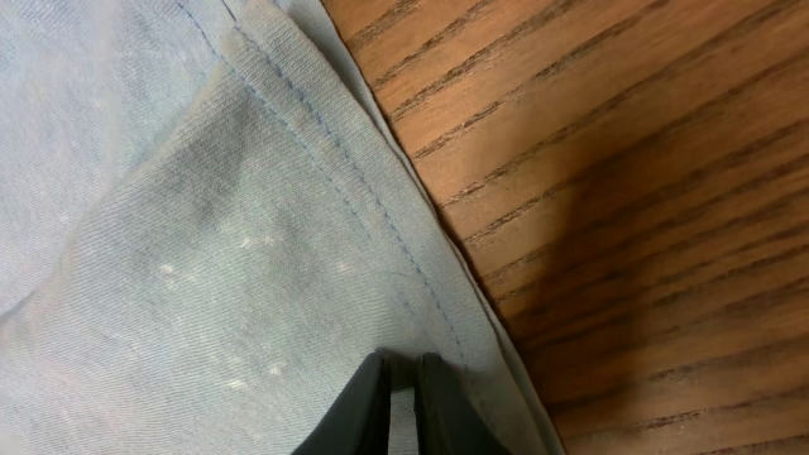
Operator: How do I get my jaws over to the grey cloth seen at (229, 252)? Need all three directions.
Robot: Left: 44 mm, up: 21 mm and forward: 20 mm.
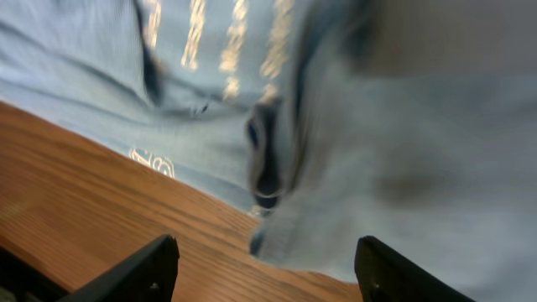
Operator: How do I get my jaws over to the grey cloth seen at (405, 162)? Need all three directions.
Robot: Right: 64 mm, up: 14 mm and forward: 40 mm.
